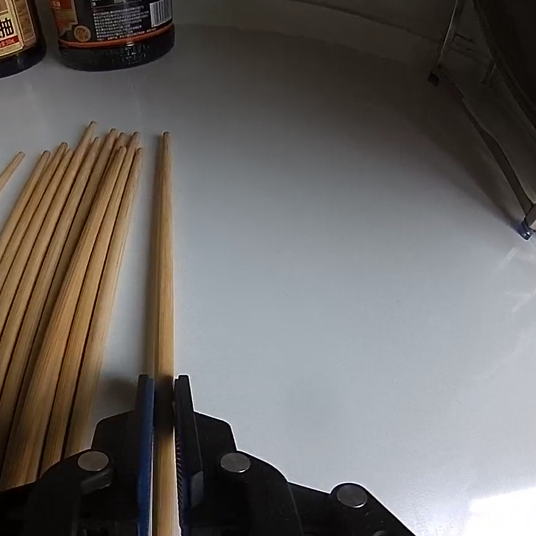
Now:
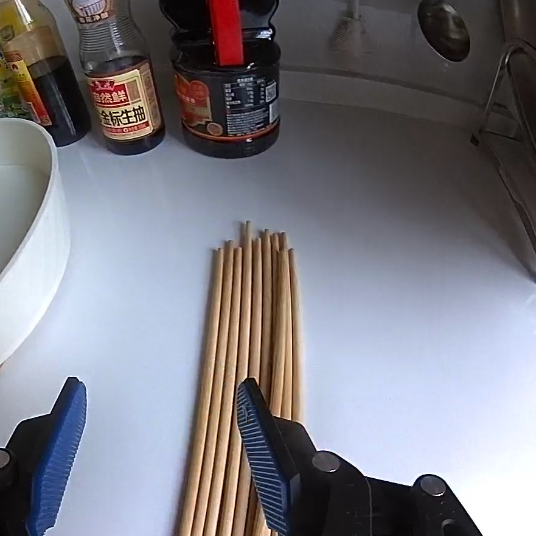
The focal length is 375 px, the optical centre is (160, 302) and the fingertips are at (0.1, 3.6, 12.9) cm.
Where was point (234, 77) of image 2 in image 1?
out of view
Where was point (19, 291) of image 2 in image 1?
out of view
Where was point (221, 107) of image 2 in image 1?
[86, 6]
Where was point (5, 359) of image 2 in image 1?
out of view
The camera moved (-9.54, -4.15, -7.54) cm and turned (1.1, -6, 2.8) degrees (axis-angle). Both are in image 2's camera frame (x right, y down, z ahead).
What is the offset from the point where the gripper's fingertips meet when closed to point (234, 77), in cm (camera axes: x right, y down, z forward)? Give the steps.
In image 1: out of view, so can't triangulate
Depth by eye ~ 26.2 cm
Right of the camera ~ 6.0 cm
Down from the camera ~ -18.4 cm
Offset = (right, down, depth) - fingertips = (6.0, -18.4, 26.2) - (0.1, 3.6, 12.9) = (5.9, -22.0, 13.3) cm
Would the fingertips close on that exact spot? no
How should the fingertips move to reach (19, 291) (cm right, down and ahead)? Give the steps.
In image 1: out of view, so can't triangulate
Depth by eye ~ 22.8 cm
Right of the camera ~ -9.0 cm
Down from the camera ~ -0.7 cm
Offset = (right, down, depth) - fingertips = (-9.0, -0.7, 22.8) - (0.1, 3.6, 12.9) = (-9.1, -4.3, 9.9) cm
Would the fingertips close on that exact spot? no
